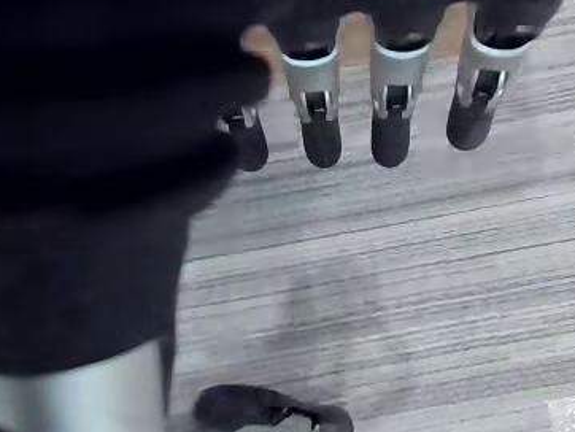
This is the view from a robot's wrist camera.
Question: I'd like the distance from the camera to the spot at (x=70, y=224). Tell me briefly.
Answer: 6.3 cm.

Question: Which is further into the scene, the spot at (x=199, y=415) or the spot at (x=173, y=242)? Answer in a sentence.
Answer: The spot at (x=199, y=415) is further away.

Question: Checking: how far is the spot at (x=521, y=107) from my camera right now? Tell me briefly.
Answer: Close to 59.5 cm.

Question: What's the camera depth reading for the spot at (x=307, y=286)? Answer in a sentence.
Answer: I'd say 56.8 cm.

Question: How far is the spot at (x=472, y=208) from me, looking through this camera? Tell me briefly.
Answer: Close to 56.9 cm.

